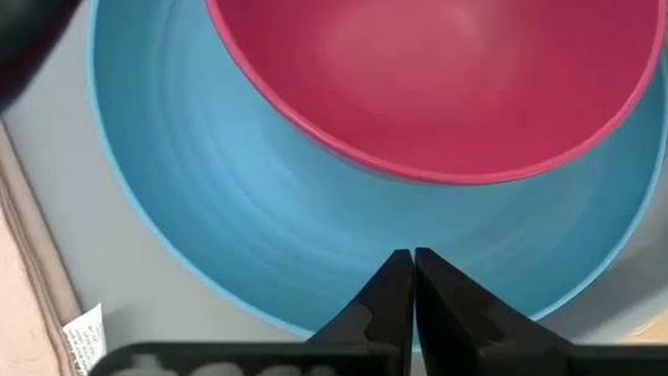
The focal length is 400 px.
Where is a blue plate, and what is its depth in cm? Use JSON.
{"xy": [284, 223], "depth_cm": 18.3}
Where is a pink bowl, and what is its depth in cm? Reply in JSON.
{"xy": [460, 74], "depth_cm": 19.3}
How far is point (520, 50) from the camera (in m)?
0.18
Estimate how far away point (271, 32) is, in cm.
15.0
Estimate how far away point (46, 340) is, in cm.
15.8
